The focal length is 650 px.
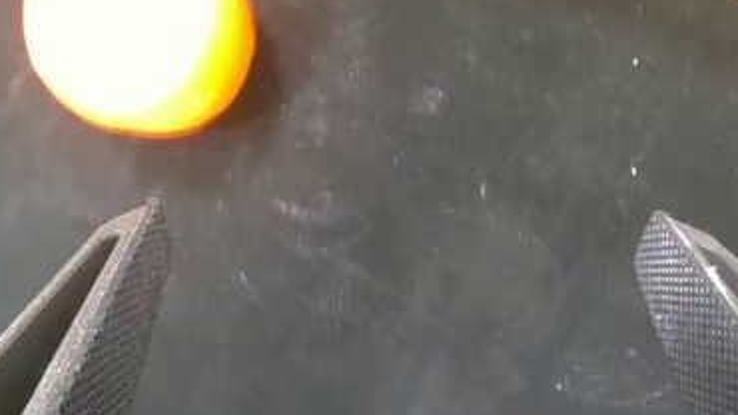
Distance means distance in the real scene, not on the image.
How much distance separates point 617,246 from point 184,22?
0.170m

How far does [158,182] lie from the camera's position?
256mm

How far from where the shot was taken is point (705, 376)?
102mm

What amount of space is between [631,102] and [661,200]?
38 millimetres

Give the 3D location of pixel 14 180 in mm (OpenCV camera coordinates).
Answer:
(-144, -11, 260)

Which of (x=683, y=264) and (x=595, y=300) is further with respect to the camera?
(x=595, y=300)

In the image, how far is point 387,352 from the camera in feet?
0.804

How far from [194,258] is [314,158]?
6.1 cm

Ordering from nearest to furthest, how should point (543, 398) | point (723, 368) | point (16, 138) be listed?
point (723, 368)
point (543, 398)
point (16, 138)

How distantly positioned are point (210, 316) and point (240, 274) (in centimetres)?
2.1

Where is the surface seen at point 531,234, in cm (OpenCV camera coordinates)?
(6.1, 1.0, 24.4)

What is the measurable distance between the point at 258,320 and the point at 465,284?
0.081m

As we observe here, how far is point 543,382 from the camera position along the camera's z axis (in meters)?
0.240

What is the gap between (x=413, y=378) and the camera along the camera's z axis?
0.799ft

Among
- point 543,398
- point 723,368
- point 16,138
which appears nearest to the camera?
point 723,368

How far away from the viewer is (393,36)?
0.828 ft

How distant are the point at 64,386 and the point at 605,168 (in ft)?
0.684

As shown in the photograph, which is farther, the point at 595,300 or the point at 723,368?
the point at 595,300

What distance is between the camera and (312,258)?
25.0cm

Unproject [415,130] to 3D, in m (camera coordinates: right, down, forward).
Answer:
(0.018, -0.029, 0.250)

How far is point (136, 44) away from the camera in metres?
0.206

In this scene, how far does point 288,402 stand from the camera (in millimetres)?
247

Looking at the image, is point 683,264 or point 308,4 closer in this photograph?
point 683,264
